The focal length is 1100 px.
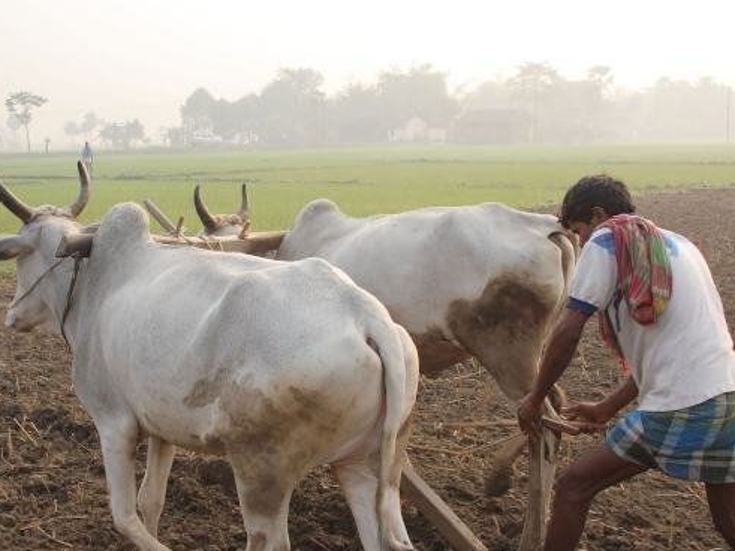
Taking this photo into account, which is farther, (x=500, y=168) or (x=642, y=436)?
(x=500, y=168)

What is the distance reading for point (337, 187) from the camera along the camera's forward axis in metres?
36.8

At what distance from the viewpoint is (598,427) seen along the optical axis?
4810 millimetres

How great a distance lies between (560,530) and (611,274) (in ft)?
3.28

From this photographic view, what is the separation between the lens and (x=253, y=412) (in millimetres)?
4116

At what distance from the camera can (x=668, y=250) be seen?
13.3ft

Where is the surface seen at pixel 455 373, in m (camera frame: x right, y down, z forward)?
(0.75, 0.84, 9.40)

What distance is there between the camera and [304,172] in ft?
164

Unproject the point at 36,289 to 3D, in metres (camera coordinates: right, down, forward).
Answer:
(-1.80, 0.07, 5.87)

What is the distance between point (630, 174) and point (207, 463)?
4099 centimetres

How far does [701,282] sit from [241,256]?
200 cm

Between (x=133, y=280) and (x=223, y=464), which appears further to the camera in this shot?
(x=223, y=464)

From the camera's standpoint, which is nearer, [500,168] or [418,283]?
[418,283]

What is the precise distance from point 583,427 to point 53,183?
38.1m

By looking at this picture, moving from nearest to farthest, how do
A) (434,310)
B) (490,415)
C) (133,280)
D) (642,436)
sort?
(642,436), (133,280), (434,310), (490,415)

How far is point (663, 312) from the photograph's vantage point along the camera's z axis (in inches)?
158

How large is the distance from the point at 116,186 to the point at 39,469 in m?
34.3

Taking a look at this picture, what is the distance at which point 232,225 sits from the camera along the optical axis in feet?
24.1

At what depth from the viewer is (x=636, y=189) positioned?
35.3 meters

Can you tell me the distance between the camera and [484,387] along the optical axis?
891 centimetres

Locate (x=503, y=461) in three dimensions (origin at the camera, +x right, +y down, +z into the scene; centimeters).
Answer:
(76, 104, 615)

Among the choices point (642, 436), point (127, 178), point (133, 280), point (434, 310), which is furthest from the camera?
point (127, 178)

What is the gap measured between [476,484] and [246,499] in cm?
248
